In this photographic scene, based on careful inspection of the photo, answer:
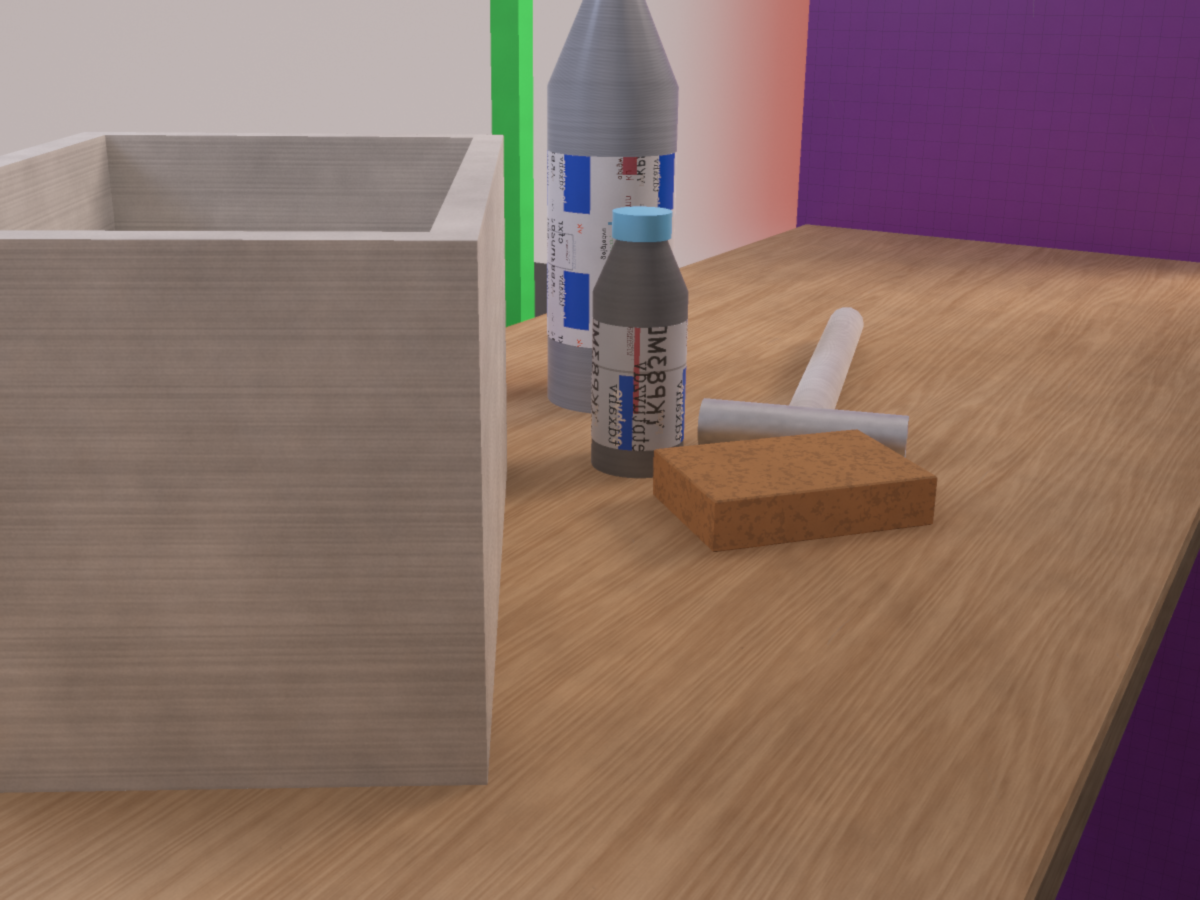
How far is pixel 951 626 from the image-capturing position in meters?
0.517

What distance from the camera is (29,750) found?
0.398m

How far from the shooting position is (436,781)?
0.408 metres

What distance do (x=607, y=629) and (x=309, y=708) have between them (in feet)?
0.479

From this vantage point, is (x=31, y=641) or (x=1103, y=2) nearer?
(x=31, y=641)

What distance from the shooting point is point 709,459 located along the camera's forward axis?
0.629 metres

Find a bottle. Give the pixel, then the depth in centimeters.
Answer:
[638,346], 65.2 centimeters

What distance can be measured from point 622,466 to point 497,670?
214mm

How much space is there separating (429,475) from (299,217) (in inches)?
11.79

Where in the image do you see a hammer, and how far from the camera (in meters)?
(807,400), 0.722 meters

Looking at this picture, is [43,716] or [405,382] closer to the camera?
[405,382]

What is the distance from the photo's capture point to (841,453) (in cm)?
63.9

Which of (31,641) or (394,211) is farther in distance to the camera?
(394,211)

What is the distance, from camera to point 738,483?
0.598 m

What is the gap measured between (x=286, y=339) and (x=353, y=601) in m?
0.081

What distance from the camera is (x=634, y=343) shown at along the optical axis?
652 millimetres

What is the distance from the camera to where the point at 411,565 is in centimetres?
38.4

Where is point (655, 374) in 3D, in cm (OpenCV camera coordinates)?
(2.8, -3.8, 65.8)

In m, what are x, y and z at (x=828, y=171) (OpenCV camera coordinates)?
(0.250, -0.305, 1.437)
